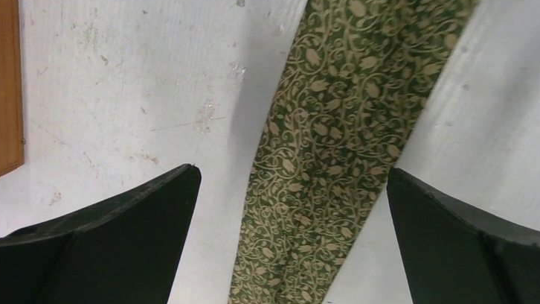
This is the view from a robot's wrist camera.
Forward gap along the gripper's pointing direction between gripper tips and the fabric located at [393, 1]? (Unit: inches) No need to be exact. 2
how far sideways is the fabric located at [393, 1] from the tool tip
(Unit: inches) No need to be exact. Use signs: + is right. 2
